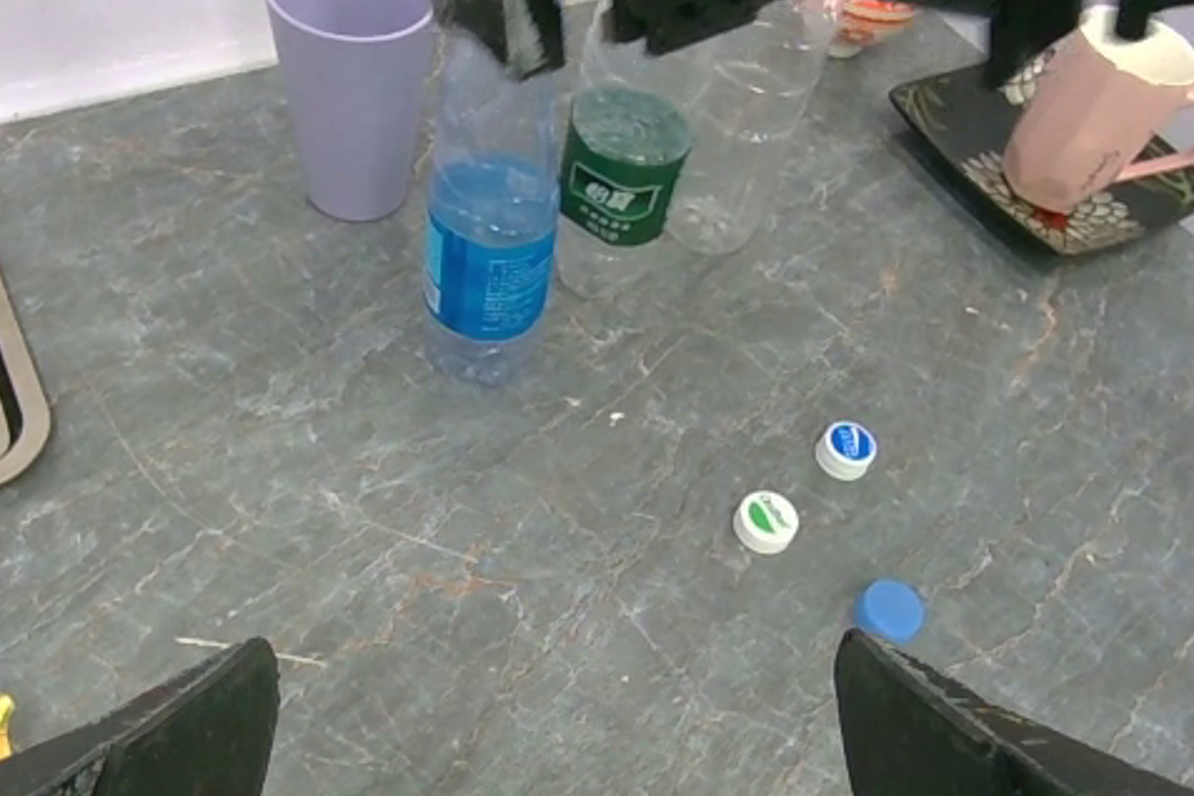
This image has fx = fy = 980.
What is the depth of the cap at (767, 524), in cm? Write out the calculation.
True span ≈ 3.2 cm
Edge pixels: (743, 500), (787, 544)
Apparent span = sqrt((787 - 743)^2 + (544 - 500)^2) = 62 px
Distance from the camera = focal length * true span / apparent span = 980 * 3.2 / 62 = 50.6 cm
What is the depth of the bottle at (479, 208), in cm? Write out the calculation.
True span ≈ 5.8 cm
Edge pixels: (430, 206), (557, 213)
Apparent span = sqrt((557 - 430)^2 + (213 - 206)^2) = 127 px
Distance from the camera = focal length * true span / apparent span = 980 * 5.8 / 127 = 44.8 cm
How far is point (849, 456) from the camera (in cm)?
53.8
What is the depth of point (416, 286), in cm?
57.1
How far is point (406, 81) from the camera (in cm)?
51.2
